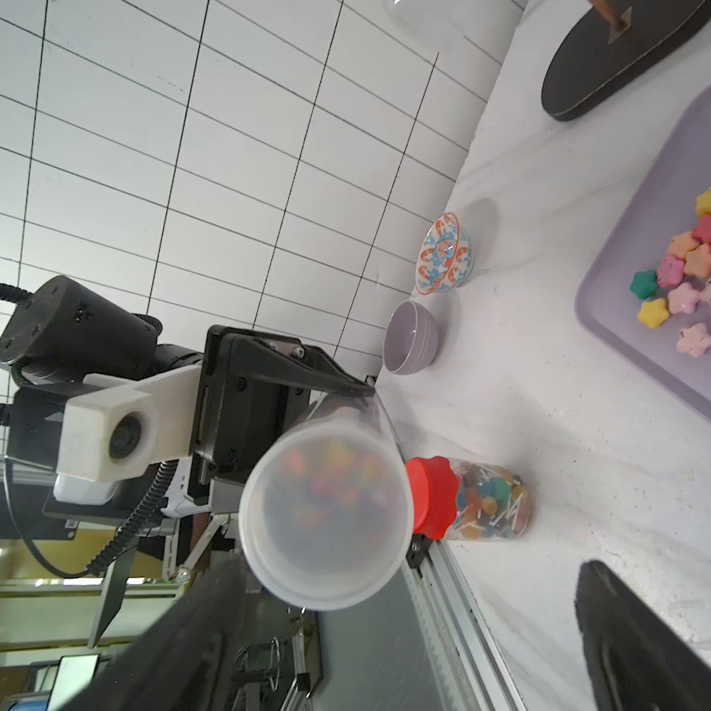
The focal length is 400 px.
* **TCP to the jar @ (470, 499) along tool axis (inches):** 8.8
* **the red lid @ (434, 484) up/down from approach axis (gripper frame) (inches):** down: 6.8
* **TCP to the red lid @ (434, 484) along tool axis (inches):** 8.4
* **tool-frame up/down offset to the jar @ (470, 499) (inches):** down: 7.8
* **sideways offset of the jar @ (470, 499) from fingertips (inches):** right: 2.2
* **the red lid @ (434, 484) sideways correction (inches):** right: 0.8
